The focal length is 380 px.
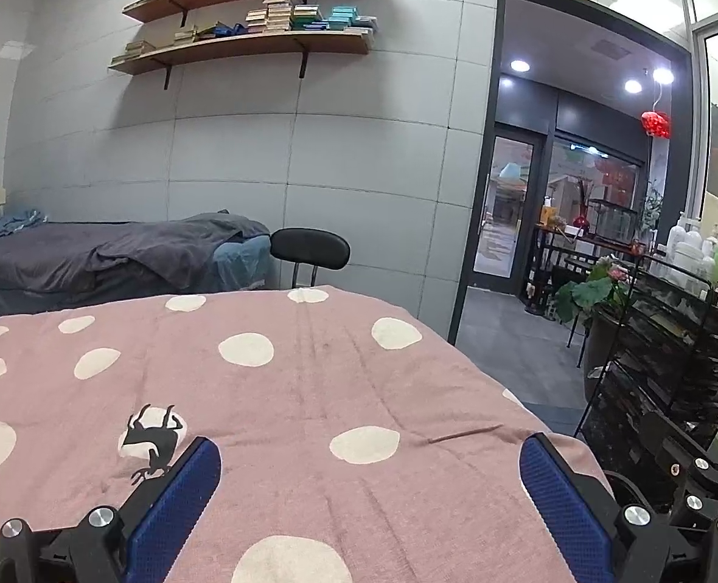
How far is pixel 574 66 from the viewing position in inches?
116.59

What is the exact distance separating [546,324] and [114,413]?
12.725 ft

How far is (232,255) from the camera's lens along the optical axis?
3.448 ft

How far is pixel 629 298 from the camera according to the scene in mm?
1196

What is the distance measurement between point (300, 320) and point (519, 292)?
14.594 feet

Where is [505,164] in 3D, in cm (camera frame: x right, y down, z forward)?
(177.1, -160.0, 416.0)

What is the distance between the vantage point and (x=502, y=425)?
0.981ft

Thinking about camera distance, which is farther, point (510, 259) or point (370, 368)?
point (510, 259)

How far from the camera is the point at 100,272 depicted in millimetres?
848

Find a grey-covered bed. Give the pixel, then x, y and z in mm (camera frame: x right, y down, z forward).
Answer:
(114, 266), at (-651, -85, 845)

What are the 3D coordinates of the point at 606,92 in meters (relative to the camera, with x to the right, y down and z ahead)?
(2.835, -2.463, 3.221)

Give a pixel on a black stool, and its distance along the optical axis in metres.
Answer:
(310, 248), 1.361 metres

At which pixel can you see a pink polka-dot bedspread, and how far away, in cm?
(310, 400), 39.5 cm

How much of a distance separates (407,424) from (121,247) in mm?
917

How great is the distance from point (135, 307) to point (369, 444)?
0.447 m

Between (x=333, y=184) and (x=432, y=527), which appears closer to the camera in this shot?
(x=432, y=527)

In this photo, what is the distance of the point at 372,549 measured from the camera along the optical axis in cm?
17.9

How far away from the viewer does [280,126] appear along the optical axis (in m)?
1.408

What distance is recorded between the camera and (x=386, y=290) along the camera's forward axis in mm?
1516

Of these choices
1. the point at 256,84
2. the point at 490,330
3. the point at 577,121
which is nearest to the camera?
the point at 256,84
